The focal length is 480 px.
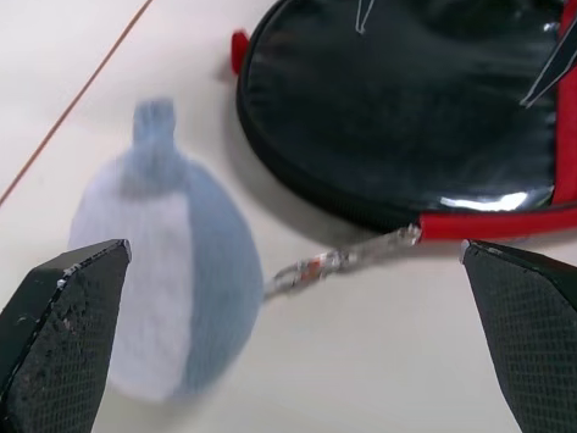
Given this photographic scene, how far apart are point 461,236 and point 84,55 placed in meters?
0.243

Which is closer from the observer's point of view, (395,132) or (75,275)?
(75,275)

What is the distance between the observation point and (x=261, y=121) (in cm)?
23.5

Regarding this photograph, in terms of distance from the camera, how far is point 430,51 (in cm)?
25.8

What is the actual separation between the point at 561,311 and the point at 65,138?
0.826 ft

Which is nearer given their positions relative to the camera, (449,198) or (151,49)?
(449,198)

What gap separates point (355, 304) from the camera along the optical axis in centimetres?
20.1

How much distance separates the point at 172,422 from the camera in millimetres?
170

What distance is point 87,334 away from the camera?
0.245 feet

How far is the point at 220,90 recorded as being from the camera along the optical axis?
267mm

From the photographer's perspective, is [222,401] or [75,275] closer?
[75,275]

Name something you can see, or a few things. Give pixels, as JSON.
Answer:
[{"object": "short metal zip chain", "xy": [343, 257]}]

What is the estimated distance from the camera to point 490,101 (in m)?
0.236

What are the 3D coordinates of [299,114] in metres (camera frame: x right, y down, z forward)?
(0.005, -0.050, 0.238)

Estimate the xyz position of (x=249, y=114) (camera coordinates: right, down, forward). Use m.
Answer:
(-0.019, -0.050, 0.236)

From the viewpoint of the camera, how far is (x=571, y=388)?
0.231 ft

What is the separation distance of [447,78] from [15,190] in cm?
22.9

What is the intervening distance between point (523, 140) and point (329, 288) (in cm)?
10.9
